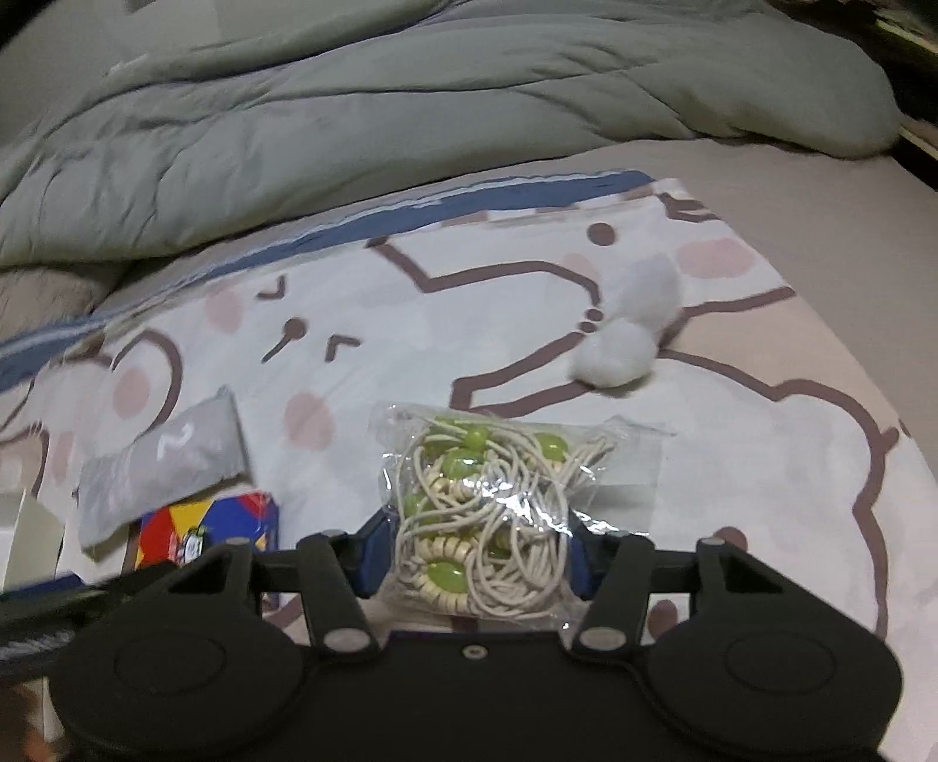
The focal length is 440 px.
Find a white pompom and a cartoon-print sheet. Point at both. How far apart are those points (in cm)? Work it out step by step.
White pompom: pixel (620, 353), depth ≈ 21.5 cm
Cartoon-print sheet: pixel (789, 459), depth ≈ 18.8 cm
Gap in the image plane ≈ 10.7 cm
Depth gap = 21.5 - 18.8 = 2.7 cm
Total distance = √(gap in the image plane² + depth gap²) = √(10.7² + 2.7²) = 11.0 cm
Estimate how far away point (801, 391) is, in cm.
20.9
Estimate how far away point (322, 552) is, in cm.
8.5
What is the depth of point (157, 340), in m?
0.275
